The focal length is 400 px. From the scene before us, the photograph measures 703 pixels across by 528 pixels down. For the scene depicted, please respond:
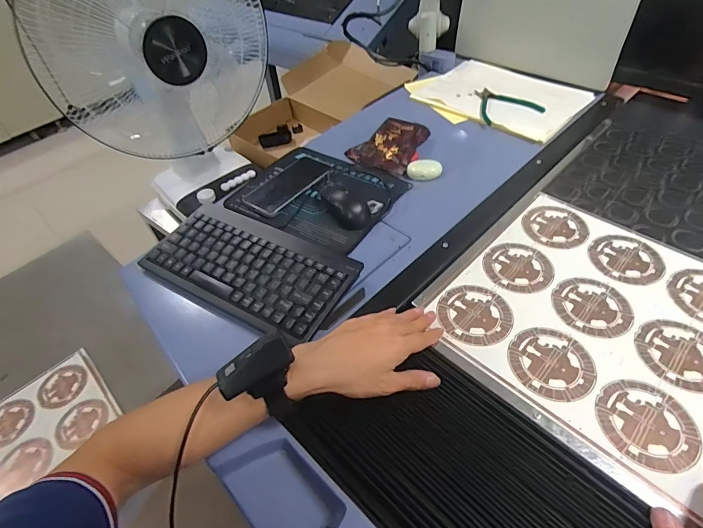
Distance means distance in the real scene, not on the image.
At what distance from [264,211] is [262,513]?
16.79 inches

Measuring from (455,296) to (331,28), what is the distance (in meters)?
1.50

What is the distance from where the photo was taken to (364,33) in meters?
1.55

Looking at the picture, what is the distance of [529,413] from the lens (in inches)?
16.30

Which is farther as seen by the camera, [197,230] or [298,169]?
[298,169]

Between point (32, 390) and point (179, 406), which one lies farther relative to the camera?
point (32, 390)

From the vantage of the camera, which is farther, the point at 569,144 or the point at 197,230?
the point at 569,144

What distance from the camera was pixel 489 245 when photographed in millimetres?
583

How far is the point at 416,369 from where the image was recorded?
435mm

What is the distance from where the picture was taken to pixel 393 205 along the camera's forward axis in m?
0.65

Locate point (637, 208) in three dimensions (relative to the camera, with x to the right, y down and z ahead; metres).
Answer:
(0.436, -0.084, 0.612)

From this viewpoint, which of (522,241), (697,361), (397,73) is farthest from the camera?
(397,73)

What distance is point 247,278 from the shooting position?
0.54 m

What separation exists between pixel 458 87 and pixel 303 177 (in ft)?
1.48

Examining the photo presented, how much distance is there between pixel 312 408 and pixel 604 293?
39.0 cm

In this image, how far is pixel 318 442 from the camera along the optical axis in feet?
1.33

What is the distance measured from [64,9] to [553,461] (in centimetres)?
108.1

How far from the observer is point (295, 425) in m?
0.40

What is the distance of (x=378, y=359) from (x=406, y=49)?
144.9 cm

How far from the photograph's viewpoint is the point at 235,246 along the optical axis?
0.58 meters

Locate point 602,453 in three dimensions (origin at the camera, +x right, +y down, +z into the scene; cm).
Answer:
(24.1, 18.2, 38.5)

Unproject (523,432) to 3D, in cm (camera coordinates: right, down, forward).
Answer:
(17.2, 16.8, 40.2)

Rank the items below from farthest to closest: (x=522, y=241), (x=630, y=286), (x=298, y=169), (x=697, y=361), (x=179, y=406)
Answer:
(x=298, y=169) > (x=522, y=241) > (x=630, y=286) > (x=697, y=361) > (x=179, y=406)
